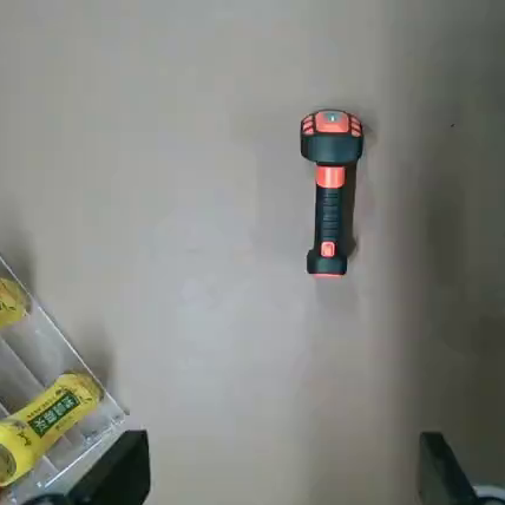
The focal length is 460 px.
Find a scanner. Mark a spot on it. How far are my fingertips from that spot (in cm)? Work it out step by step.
Where the fingertips would meet: at (286, 438), depth ≈ 15.6 cm
Scanner: at (326, 196), depth ≈ 51.4 cm
Forward = object depth − fingertip depth = 51.4 − 15.6 = 35.8 cm
Right of the fingertips ≈ 2.5 cm
Down from the fingertips ≈ -15.5 cm
Straight-line distance = √(forward² + right² + down²) = √(35.8² + 2.5² + (-15.5)²) = 39.1 cm
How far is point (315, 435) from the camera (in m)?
0.645
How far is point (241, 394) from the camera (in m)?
0.634
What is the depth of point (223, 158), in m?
0.573
